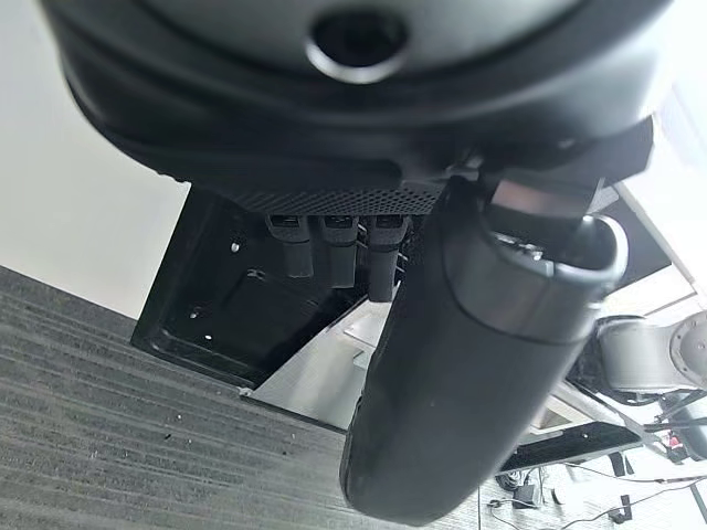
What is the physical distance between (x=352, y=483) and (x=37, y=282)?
788 millimetres

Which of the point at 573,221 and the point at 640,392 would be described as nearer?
the point at 573,221

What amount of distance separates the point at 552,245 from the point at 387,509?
7.7cm

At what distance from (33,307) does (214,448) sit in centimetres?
40.6

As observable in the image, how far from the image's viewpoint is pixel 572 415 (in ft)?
1.378

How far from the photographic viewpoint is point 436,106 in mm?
50

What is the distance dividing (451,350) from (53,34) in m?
0.077

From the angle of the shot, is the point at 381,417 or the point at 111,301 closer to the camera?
the point at 381,417

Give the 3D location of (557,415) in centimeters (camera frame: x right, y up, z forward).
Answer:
(23.9, -17.6, 42.7)

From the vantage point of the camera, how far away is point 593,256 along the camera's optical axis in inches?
2.23

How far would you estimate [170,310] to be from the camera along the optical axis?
28.3cm

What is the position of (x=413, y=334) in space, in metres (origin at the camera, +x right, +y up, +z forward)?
(0.009, -0.011, 0.065)

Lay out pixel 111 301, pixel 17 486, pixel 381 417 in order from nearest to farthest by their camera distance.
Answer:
pixel 381 417 → pixel 17 486 → pixel 111 301

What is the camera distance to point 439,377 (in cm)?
6.5

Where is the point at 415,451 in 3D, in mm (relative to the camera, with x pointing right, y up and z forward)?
(10, -39, 74)

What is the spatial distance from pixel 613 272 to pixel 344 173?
0.050 metres

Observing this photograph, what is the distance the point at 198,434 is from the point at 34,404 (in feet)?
0.830

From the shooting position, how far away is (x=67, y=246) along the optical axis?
535 millimetres

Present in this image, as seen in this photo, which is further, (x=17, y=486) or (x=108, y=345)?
(x=108, y=345)

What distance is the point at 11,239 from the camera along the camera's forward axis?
1.714 ft

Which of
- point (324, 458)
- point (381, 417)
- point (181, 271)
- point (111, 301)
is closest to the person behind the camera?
point (381, 417)

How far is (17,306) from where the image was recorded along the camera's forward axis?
56.4cm

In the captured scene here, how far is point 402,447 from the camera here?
75mm
